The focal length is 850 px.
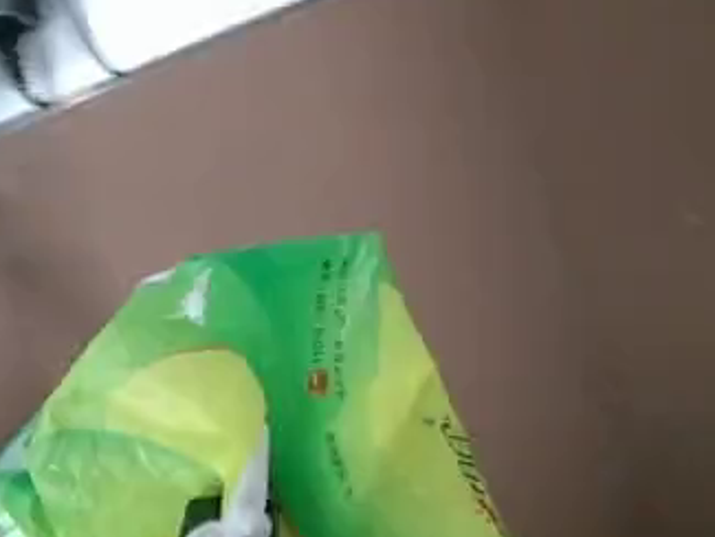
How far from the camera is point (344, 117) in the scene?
591mm

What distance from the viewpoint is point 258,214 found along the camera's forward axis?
60.8 cm

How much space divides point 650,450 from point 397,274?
0.632 ft

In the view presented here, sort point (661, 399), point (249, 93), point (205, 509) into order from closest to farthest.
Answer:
point (205, 509) < point (661, 399) < point (249, 93)

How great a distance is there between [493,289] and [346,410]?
421 mm

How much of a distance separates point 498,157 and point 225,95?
0.656 ft

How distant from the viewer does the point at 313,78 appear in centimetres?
59.5

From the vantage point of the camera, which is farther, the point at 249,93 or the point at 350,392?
the point at 249,93

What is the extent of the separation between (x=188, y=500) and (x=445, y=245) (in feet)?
1.450

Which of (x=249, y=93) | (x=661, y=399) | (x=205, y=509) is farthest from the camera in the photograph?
(x=249, y=93)

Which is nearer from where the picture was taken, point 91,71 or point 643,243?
point 643,243

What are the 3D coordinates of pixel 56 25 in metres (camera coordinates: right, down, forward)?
(-0.238, -0.192, 0.648)

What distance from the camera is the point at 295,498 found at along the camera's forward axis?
152 millimetres

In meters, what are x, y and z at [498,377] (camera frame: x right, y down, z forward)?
(0.091, 0.071, 0.570)

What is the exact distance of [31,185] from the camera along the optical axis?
65.1 cm

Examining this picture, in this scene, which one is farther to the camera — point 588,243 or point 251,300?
point 588,243

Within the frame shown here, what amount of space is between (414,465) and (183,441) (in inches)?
1.67

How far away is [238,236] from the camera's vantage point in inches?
24.06

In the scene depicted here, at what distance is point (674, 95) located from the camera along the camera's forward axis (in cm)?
54.1

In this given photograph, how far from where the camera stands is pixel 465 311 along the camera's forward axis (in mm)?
575

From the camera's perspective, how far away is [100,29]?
63.8cm

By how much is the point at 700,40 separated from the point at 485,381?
25.2 centimetres

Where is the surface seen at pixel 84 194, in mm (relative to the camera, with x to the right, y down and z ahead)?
(-211, -57, 640)
